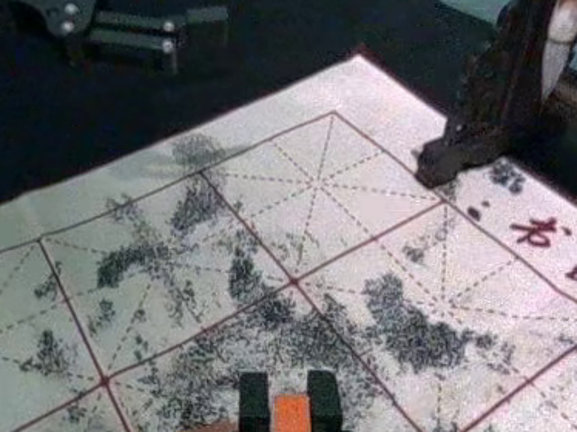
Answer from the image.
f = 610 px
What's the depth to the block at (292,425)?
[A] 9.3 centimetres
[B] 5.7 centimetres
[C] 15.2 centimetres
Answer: C
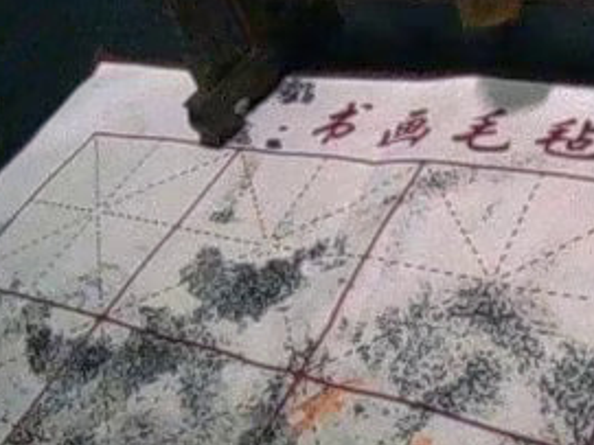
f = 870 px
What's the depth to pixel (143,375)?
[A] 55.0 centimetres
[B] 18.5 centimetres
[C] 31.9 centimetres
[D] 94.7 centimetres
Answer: C
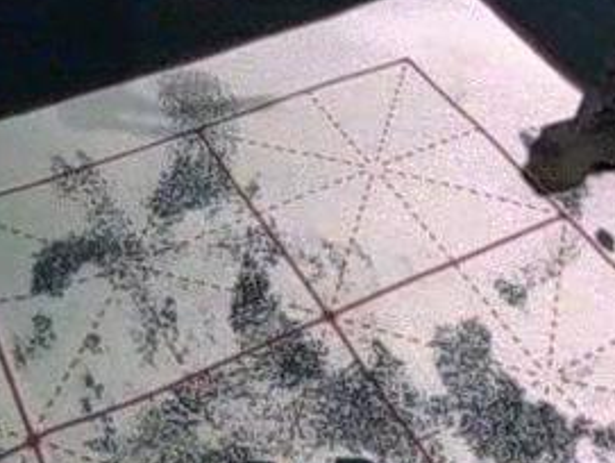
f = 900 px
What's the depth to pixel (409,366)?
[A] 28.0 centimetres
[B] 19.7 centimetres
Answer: A
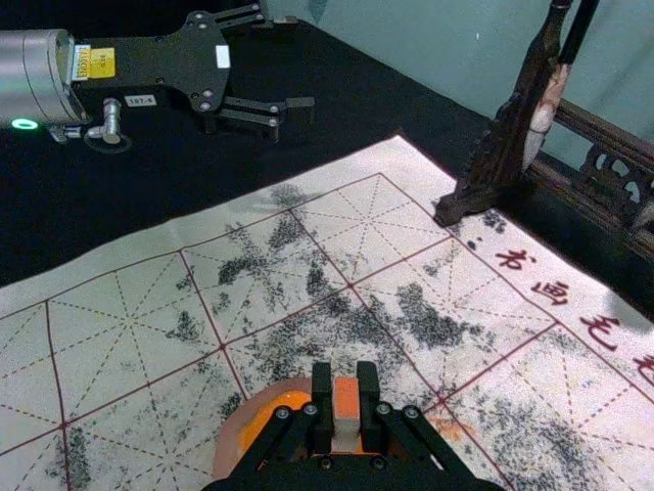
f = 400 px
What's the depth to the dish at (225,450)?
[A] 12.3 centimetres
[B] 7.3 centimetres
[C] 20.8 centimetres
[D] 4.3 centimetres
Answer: C
